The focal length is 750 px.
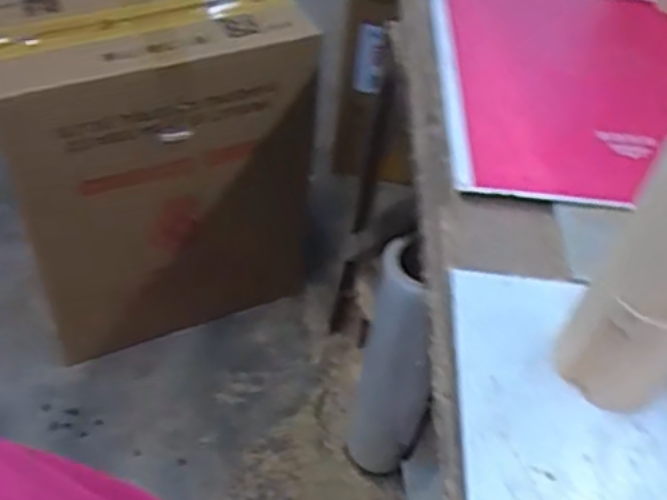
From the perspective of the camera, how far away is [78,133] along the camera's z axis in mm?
1013

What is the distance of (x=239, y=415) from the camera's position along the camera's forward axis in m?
1.307

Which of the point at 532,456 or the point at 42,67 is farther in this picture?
the point at 42,67

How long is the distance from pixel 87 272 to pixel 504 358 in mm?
856

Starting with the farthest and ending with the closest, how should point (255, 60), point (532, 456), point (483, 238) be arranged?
point (255, 60)
point (483, 238)
point (532, 456)

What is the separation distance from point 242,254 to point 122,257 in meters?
0.259

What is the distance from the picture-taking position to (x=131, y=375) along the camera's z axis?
134.3 centimetres

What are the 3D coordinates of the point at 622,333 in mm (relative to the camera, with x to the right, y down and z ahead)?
(189, 55, 499)

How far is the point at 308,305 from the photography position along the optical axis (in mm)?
1455

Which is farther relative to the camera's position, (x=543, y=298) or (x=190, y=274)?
(x=190, y=274)

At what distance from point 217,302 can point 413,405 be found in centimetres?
46.3

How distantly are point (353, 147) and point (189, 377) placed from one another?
0.655 m

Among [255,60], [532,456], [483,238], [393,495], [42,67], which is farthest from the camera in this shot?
[393,495]

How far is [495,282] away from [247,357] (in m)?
0.855

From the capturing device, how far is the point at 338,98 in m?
1.640

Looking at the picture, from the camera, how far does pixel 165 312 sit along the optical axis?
4.385 ft

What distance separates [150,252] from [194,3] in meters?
0.395

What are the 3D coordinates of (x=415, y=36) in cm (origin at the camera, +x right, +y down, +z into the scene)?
(9.9, -26.0, 91.7)

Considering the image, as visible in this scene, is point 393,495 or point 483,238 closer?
point 483,238

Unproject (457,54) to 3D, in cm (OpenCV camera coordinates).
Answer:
(14.8, -23.4, 89.8)

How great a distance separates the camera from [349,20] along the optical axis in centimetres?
156.5

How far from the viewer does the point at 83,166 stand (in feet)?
3.484

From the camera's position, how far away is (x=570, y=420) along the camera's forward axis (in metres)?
0.540
